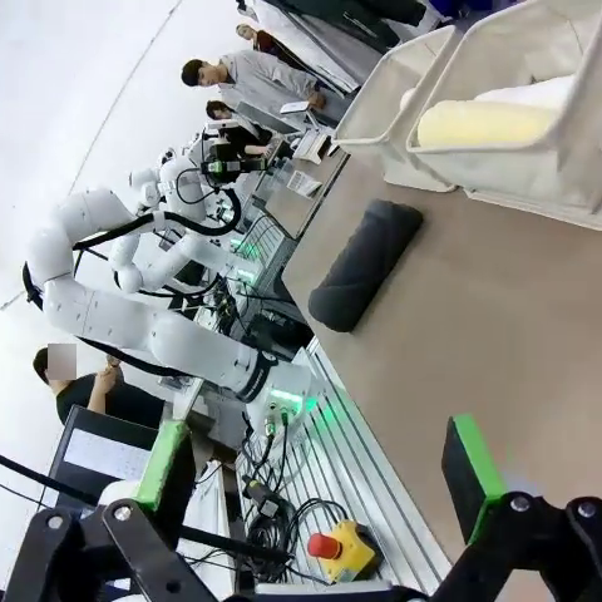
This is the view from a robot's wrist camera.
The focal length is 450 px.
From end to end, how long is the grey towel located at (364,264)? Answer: 21.3 centimetres.
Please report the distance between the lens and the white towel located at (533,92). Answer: 42.1 centimetres.
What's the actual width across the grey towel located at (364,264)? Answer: 7.7 centimetres.
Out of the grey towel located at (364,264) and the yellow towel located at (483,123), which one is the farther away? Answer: The grey towel.
